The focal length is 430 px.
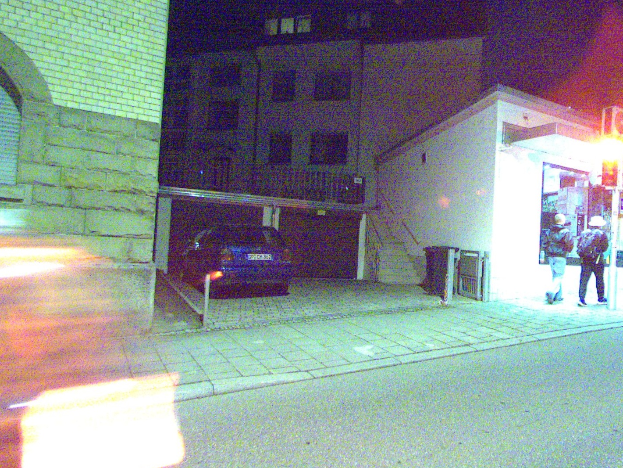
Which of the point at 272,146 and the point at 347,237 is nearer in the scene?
the point at 347,237

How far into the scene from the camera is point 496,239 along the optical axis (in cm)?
876

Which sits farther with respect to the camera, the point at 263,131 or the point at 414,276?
the point at 263,131

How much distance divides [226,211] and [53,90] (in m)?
7.43

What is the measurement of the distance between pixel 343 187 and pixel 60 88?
362 inches

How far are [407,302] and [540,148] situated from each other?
4716mm

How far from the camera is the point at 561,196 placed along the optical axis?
10527 mm

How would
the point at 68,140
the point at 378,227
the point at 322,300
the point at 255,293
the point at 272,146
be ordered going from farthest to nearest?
the point at 272,146, the point at 378,227, the point at 255,293, the point at 322,300, the point at 68,140

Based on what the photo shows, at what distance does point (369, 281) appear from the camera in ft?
37.0

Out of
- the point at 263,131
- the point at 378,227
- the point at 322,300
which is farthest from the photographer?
the point at 263,131

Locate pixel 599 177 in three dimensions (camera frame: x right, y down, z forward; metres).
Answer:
(5.64, -1.06, 7.97)

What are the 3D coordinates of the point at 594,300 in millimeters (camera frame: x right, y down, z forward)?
(5925, 1334, 8559)

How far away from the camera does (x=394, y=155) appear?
14.6 m

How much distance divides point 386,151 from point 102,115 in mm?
11041

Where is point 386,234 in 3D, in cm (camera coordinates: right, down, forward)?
(258, 1, 1470)

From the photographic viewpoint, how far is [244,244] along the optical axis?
8.19 m

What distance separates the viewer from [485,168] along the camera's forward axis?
8.89 meters

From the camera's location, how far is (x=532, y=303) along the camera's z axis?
8123 millimetres

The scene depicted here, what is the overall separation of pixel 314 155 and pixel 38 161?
595 inches

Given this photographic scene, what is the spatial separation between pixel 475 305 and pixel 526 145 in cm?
377

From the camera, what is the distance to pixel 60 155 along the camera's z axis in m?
5.42

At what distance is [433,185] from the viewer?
37.4 ft

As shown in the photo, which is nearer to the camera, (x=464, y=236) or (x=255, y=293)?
(x=255, y=293)
